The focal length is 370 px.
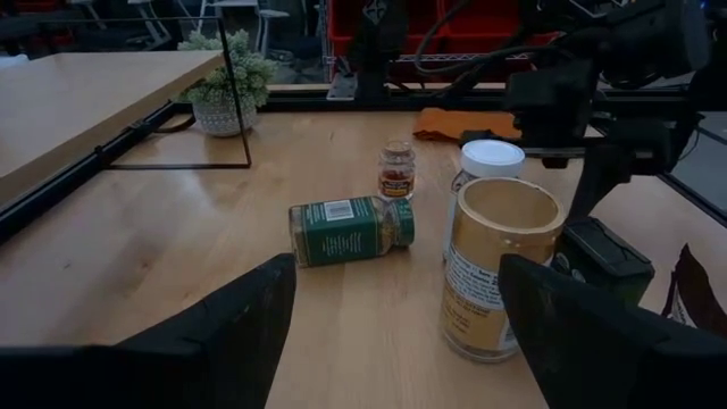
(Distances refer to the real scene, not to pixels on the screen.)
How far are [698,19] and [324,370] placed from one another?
0.37 m

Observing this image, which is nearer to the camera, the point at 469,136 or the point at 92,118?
the point at 92,118

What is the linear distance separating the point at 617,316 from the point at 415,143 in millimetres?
488

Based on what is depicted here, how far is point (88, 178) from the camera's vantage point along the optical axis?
0.47 metres

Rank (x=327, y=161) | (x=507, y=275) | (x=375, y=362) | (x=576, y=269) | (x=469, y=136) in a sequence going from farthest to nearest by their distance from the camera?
(x=327, y=161) → (x=469, y=136) → (x=375, y=362) → (x=576, y=269) → (x=507, y=275)

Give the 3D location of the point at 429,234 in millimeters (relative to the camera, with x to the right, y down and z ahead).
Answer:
(63, 26, 361)

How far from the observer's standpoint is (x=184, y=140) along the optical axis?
0.57m

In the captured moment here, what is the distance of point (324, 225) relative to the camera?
0.31 m

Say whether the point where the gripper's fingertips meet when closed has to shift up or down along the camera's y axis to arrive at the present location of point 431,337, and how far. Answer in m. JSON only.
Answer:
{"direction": "down", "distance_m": 0.073}

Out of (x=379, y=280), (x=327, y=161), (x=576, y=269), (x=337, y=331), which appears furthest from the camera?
(x=327, y=161)

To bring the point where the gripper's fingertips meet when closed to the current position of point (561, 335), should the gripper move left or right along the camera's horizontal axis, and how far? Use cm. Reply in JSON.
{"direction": "right", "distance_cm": 3.2}

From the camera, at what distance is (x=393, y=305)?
0.29m

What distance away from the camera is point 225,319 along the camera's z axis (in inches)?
2.63

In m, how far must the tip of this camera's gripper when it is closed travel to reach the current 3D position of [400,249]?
0.23

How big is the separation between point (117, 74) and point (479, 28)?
6.398 ft

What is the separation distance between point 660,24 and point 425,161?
0.889ft

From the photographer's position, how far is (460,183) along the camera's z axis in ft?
0.91

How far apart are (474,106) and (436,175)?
0.824 ft

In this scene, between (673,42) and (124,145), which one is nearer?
(673,42)

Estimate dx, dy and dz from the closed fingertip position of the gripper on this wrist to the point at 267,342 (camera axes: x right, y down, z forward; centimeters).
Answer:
(-3.3, 1.2, -2.5)

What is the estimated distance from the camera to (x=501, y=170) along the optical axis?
0.833ft

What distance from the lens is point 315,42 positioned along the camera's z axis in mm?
2894

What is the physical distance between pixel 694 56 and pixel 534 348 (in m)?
0.30

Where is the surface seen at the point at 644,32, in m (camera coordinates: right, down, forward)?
(0.216, -0.136, 0.282)

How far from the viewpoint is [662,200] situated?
404mm

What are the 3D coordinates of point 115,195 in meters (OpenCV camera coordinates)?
(-0.297, -0.014, 0.433)
